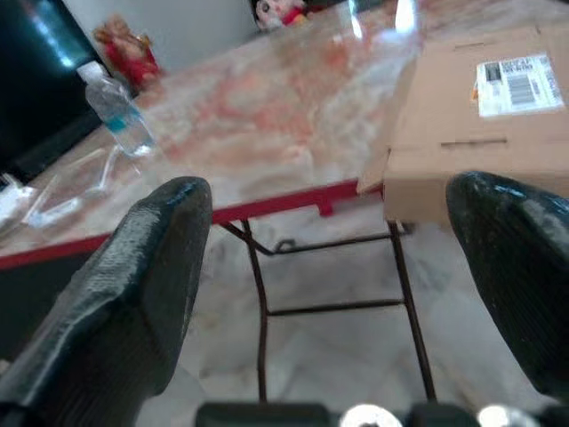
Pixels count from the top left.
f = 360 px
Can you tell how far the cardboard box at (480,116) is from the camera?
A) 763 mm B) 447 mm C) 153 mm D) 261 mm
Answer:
D) 261 mm
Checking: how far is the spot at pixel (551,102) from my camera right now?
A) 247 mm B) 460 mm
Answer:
A) 247 mm
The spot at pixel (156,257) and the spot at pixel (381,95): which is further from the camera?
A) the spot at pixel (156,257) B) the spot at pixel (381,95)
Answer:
B) the spot at pixel (381,95)
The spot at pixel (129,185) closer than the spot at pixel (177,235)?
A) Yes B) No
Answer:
B) No
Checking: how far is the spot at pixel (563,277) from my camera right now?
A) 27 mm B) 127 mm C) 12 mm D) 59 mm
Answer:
D) 59 mm
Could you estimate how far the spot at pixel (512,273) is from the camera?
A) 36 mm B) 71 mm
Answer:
B) 71 mm
